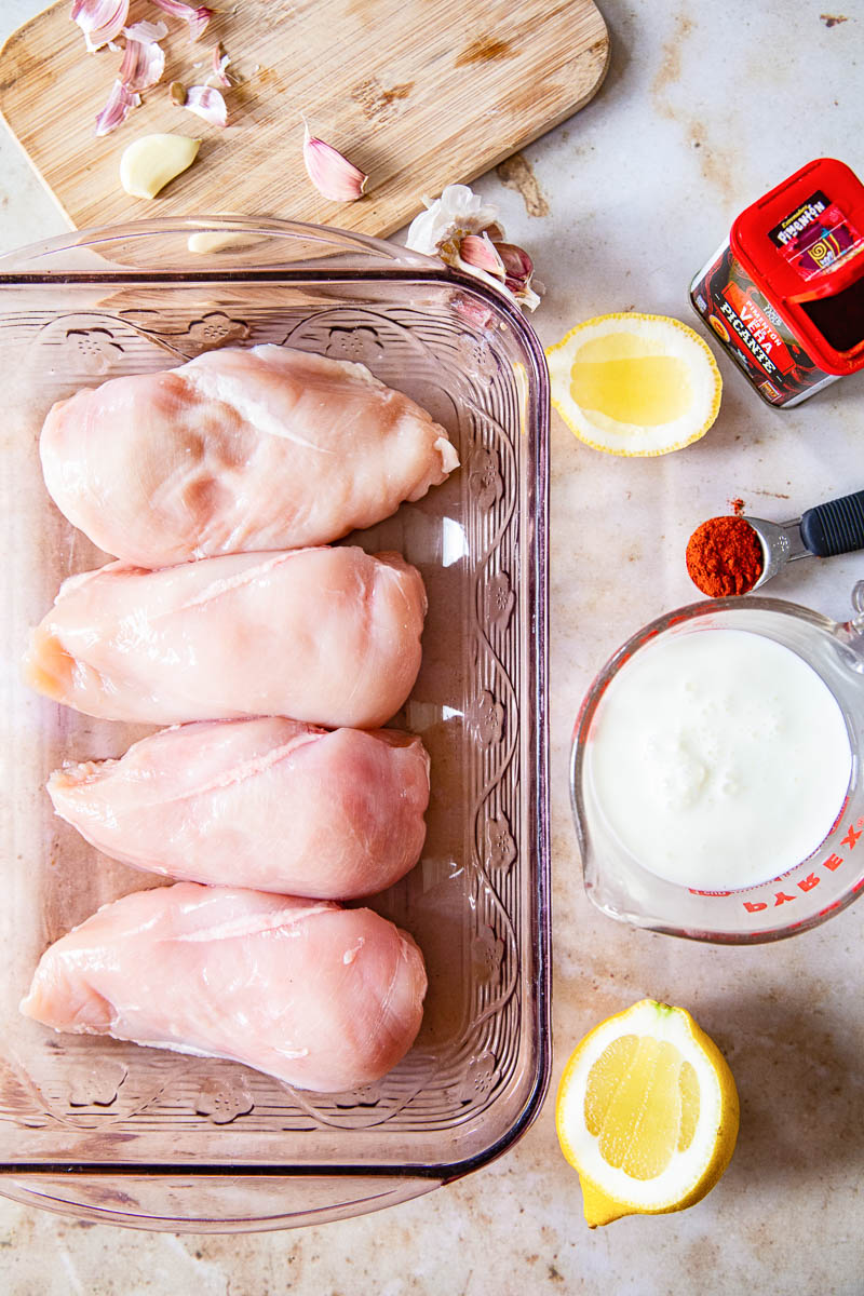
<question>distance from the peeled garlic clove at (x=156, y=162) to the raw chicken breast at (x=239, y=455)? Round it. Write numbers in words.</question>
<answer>five inches</answer>
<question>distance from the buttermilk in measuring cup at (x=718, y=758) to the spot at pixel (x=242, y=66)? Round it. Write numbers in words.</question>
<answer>thirteen inches</answer>
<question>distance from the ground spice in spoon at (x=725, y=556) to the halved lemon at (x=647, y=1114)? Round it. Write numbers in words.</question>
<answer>eight inches</answer>
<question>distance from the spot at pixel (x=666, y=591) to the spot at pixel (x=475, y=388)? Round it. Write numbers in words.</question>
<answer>four inches</answer>
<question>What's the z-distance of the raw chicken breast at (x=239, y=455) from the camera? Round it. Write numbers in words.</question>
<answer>nineteen inches</answer>
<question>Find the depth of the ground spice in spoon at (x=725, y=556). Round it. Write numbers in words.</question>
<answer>twenty inches</answer>
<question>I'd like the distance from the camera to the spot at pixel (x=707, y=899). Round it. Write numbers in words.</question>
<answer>nineteen inches</answer>
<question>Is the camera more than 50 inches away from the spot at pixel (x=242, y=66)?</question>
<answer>nope</answer>
